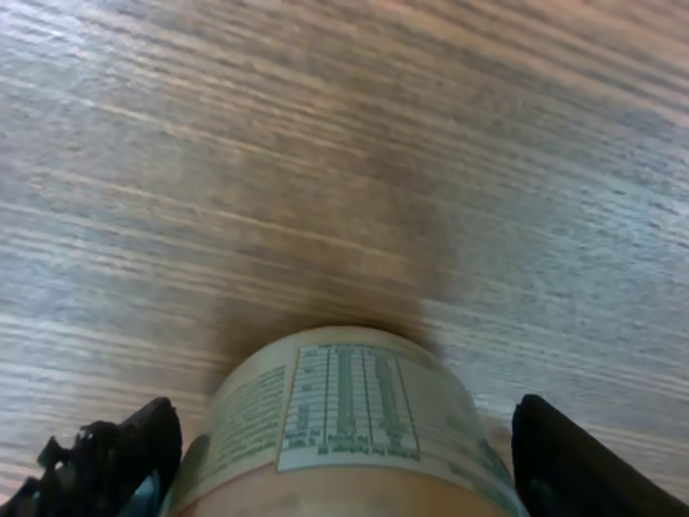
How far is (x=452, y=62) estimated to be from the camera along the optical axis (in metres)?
0.094

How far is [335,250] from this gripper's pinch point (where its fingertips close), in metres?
0.037

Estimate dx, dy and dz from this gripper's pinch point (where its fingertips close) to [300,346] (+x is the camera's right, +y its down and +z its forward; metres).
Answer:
(-0.010, -0.016, 0.001)

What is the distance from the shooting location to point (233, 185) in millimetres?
99

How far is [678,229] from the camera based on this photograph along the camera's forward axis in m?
0.113

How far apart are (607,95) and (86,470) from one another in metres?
0.119

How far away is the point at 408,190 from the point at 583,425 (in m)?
0.089

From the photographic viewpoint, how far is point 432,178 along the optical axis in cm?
10.2

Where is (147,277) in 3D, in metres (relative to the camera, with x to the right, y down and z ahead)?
(-0.044, 0.004, 0.104)

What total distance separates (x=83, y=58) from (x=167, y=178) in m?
0.026

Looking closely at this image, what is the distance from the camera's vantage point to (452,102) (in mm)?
97

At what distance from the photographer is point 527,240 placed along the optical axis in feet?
0.360

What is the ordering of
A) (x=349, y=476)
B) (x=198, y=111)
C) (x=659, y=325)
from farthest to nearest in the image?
(x=659, y=325) → (x=198, y=111) → (x=349, y=476)

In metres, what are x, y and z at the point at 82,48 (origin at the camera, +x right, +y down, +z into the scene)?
(-0.049, -0.039, 0.087)

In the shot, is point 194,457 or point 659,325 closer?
point 194,457

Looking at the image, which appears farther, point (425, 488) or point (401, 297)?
point (401, 297)

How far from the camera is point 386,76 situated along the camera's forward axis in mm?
94

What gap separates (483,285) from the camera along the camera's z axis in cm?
11.3

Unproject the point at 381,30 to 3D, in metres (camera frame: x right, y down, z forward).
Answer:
(0.007, -0.045, 0.091)

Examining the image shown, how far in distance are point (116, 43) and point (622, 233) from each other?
0.386 ft

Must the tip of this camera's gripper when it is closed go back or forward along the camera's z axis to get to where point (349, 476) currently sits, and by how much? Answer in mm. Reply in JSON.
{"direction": "back", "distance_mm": 33}

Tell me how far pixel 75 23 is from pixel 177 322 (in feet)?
0.207

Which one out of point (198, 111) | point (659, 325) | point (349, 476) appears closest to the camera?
point (349, 476)

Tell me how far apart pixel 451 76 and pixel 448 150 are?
1.5 cm

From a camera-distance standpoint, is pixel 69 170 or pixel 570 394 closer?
pixel 69 170

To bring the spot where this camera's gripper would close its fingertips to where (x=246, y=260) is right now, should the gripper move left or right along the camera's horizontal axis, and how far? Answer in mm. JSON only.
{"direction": "left", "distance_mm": 23}

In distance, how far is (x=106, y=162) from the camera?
0.094 meters
